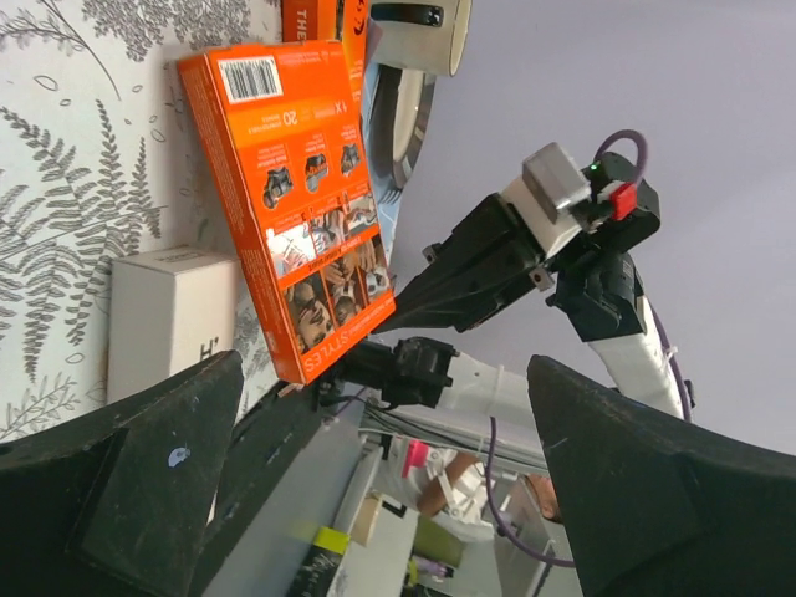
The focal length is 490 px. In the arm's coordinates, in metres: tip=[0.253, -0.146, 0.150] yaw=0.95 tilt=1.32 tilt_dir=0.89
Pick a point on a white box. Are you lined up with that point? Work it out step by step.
White box: at (175, 295)
Going straight down, the gripper lands at: (14, 275)
Gap right in the image: about 0.028 m
Gap up in the image: about -0.034 m
Image right, in the arm's axes = (cos(yaw), sin(yaw)) = (cos(0.95), sin(0.95)) = (0.582, 0.813)
Image up, in the arm's axes = (-sin(yaw), cos(yaw)) = (-0.813, 0.582)
Move = gap right * image right + gap up * image up = 0.028 * (0.582, 0.813) + (-0.034) * (-0.813, 0.582) = (0.044, 0.003) m
Target = tip + move = (0.253, -0.146) + (0.044, 0.003) = (0.297, -0.143) m
Distance to move = sqrt(0.044^2 + 0.003^2) = 0.044 m
Lined up (within 0.02 m)? 0.044 >= 0.02, so no
